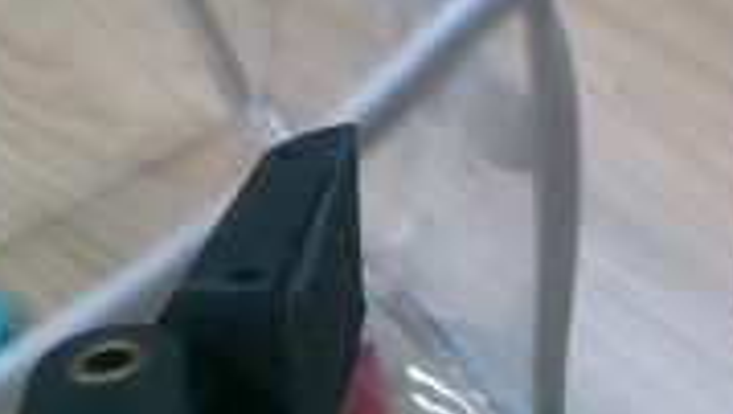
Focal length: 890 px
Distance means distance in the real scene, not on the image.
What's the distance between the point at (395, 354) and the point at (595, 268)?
Approximately 3.2 inches.
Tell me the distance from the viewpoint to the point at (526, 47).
Approximately 6.0 inches.
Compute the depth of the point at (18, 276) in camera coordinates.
Approximately 14.5 inches.
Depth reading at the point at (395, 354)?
Approximately 12.9 inches.
